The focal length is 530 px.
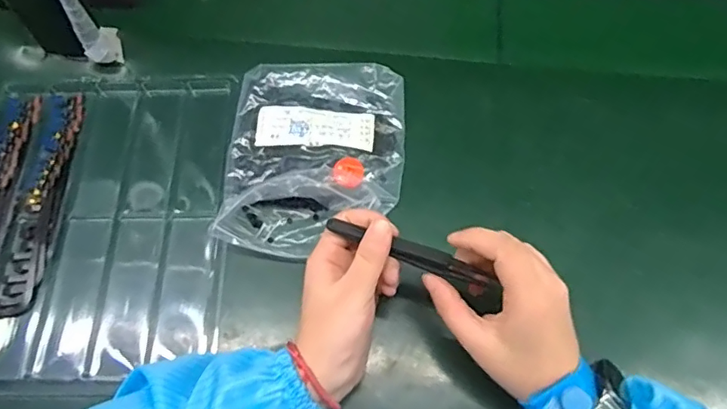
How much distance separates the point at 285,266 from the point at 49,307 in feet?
0.592

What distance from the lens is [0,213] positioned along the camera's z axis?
1.378 ft

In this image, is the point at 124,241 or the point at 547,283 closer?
the point at 547,283

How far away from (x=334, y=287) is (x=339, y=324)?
2.3 centimetres

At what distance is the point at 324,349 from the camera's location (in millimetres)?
322

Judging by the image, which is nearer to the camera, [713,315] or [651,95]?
[713,315]

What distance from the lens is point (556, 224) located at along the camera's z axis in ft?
1.397

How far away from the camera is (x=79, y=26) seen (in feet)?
1.438

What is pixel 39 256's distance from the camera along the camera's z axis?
0.406 metres

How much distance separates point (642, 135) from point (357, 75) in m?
0.245

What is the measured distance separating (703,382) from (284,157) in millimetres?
345

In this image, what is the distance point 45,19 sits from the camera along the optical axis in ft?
1.461

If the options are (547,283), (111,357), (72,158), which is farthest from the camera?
(72,158)

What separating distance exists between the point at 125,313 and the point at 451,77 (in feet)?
1.090

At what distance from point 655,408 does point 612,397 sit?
0.108 feet

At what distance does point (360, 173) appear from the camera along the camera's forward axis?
425 mm

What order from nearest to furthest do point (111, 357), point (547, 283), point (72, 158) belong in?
1. point (547, 283)
2. point (111, 357)
3. point (72, 158)

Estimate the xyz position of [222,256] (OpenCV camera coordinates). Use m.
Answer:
(-0.110, 0.040, 0.408)

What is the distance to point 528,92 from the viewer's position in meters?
0.468

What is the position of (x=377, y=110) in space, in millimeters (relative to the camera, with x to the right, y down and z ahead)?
(12, -81, 453)

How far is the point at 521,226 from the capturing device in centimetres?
42.5

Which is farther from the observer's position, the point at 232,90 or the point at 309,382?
the point at 232,90

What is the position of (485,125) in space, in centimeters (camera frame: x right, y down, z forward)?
(10.3, -6.8, 45.7)
